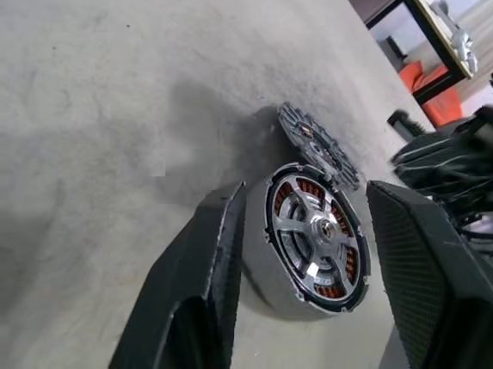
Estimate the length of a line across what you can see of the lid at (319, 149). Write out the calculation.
True span ≈ 8.2 cm
Opposite edges: (278, 108), (358, 188)
Apparent span = √((358 - 278)² + (188 - 108)²) = 113 px
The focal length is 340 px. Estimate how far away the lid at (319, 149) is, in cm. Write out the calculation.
Depth = focal length × true span / apparent span = 340 × 8.2 / 113 = 24.7 cm
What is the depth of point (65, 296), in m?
0.10
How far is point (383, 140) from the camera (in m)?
0.38
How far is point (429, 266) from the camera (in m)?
0.07
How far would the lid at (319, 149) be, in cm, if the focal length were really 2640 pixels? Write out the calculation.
Depth = focal length × true span / apparent span = 2640 × 8.2 / 113 = 191.6 cm
